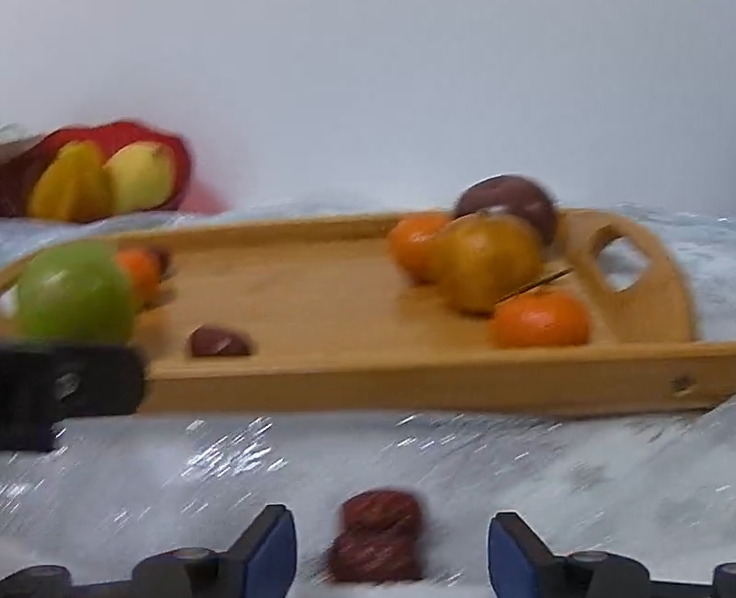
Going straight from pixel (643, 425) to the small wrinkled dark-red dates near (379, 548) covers 115 mm.
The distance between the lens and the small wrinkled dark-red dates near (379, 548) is 174 mm.
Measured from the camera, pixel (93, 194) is 614 mm away.
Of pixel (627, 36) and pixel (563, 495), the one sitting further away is pixel (627, 36).
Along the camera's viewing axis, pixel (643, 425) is 232 mm out.
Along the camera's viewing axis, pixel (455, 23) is 733 mm out.
